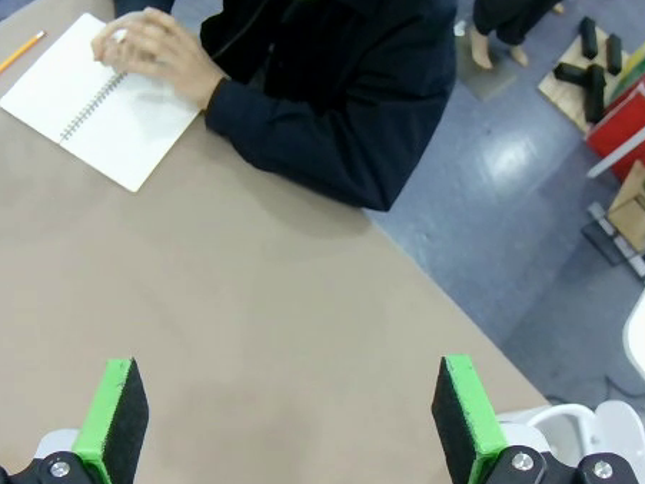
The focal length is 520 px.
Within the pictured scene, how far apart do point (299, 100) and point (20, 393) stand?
23.28 inches

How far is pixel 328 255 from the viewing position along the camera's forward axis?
68.5 centimetres

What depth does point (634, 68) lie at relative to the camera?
6.926 ft

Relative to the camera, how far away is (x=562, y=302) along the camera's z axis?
5.862 ft

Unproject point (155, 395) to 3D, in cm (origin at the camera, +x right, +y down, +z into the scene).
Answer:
(-20.0, 18.2, 58.2)

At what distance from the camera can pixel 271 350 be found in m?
0.628

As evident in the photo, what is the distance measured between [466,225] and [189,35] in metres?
1.369

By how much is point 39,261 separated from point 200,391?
0.880 ft

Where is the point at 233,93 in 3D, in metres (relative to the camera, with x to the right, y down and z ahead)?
(-0.118, -0.196, 0.666)

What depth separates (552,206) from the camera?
1.924 metres

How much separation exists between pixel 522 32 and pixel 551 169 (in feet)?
1.933

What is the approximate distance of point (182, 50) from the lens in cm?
64.9

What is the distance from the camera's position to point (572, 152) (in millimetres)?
2046

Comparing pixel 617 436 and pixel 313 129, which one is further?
pixel 313 129

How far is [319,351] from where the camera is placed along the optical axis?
0.639 m

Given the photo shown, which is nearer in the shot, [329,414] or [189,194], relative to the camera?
[329,414]

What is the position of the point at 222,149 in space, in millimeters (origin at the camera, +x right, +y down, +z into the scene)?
(-139, -128, 708)

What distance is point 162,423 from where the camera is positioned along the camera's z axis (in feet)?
1.876

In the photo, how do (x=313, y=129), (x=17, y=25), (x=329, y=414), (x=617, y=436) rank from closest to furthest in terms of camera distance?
(x=617, y=436)
(x=329, y=414)
(x=313, y=129)
(x=17, y=25)

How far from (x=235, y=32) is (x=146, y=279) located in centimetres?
43.3

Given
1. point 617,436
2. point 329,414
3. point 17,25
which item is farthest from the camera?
point 17,25

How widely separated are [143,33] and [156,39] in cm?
1.9
